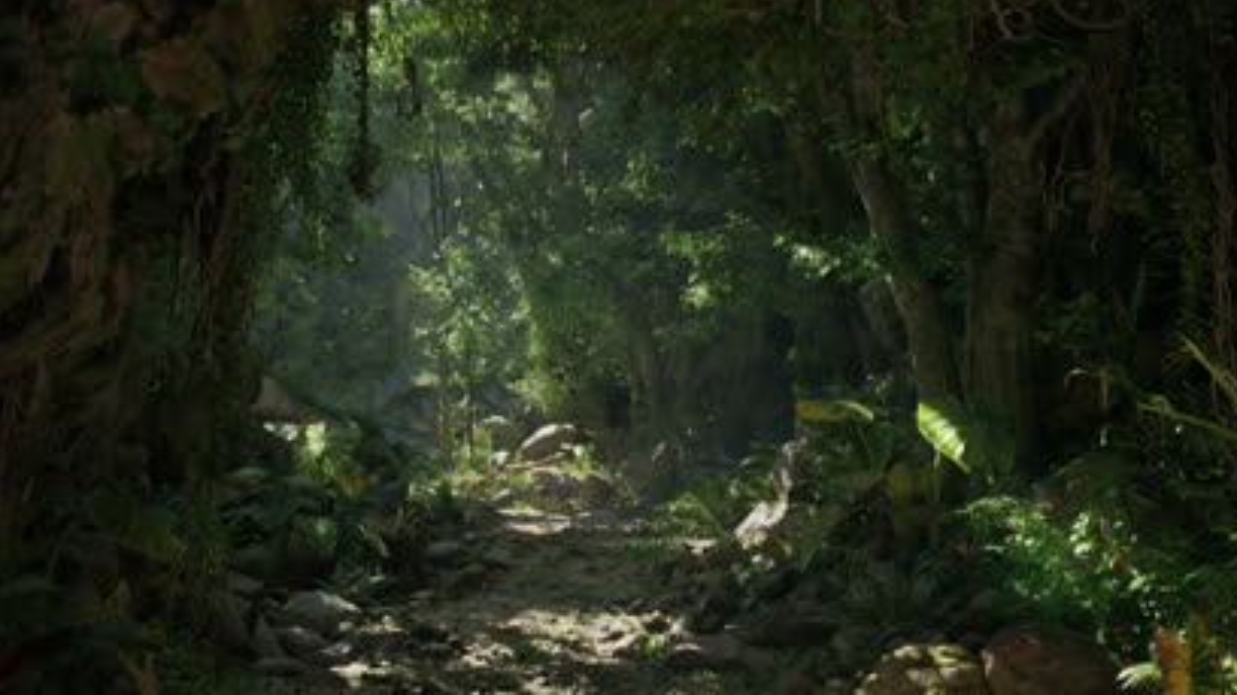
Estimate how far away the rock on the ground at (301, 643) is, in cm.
662.1
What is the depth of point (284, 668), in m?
5.949
